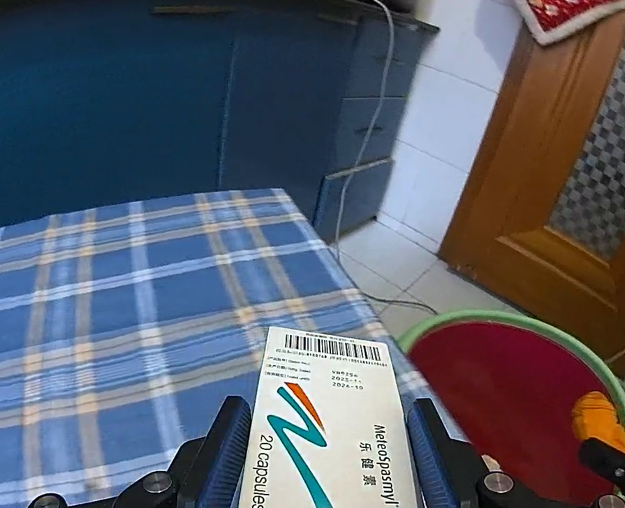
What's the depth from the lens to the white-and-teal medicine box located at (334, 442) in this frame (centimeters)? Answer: 10.4 centimeters.
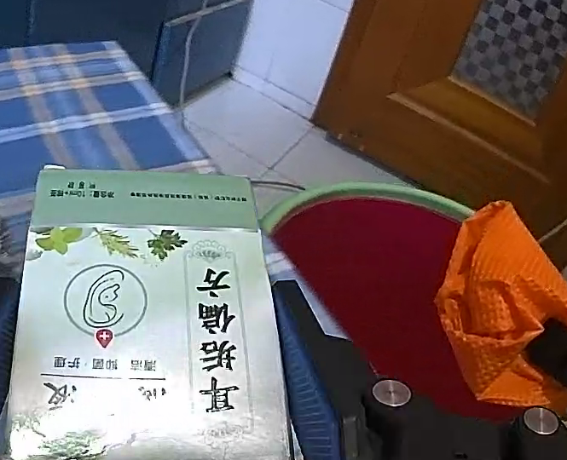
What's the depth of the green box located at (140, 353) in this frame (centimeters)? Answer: 9.9 centimeters.
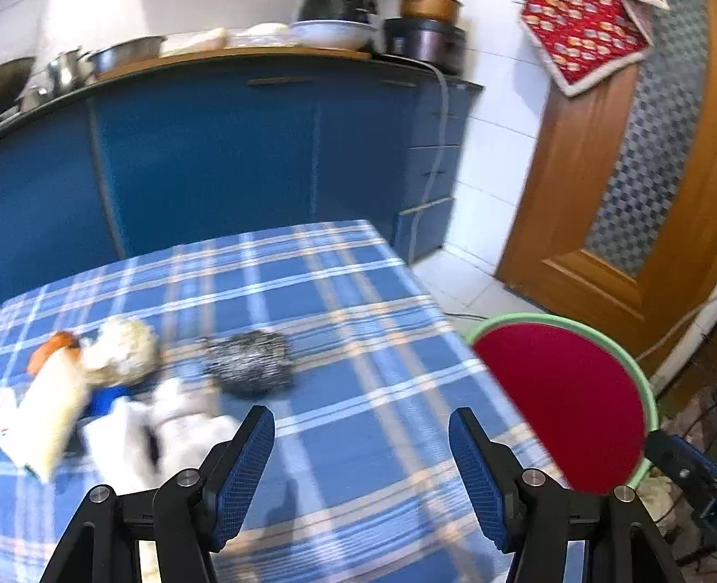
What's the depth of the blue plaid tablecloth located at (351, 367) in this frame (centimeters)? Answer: 24.4 centimeters.
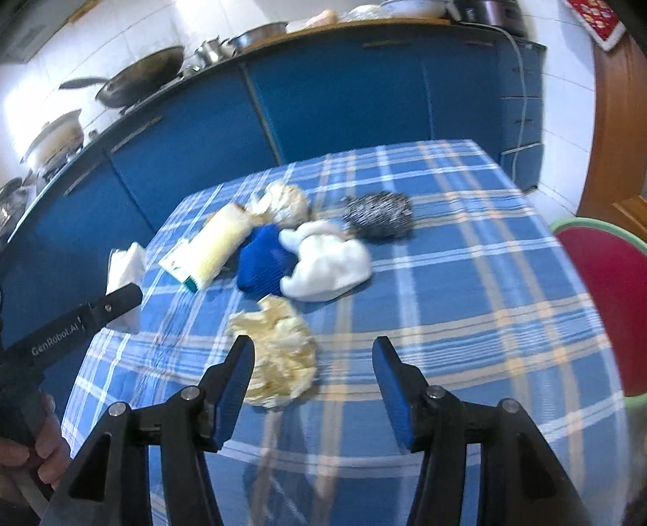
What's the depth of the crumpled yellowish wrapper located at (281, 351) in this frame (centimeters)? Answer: 14.1 centimeters.
